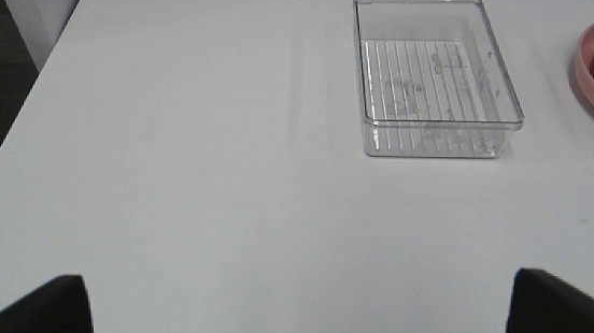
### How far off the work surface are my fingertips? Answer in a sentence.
The tips are 0.243 m up.

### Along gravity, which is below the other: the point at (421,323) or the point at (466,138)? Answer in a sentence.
It's the point at (421,323).

